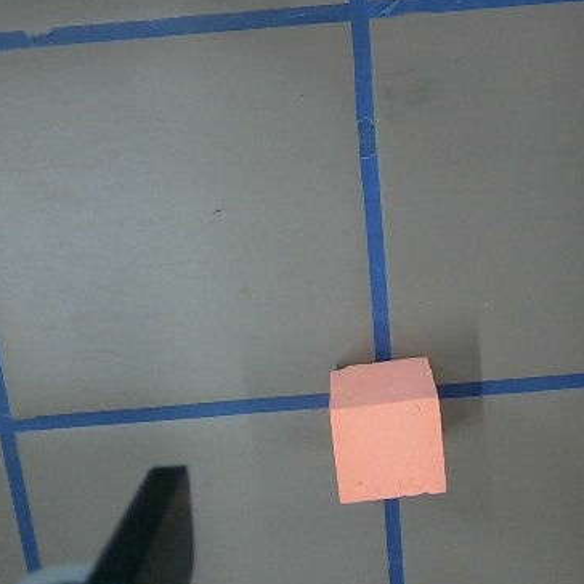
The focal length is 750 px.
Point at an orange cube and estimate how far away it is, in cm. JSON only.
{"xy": [384, 403], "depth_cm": 41.3}
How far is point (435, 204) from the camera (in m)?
0.449
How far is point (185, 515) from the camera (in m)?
0.142
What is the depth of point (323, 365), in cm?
47.2
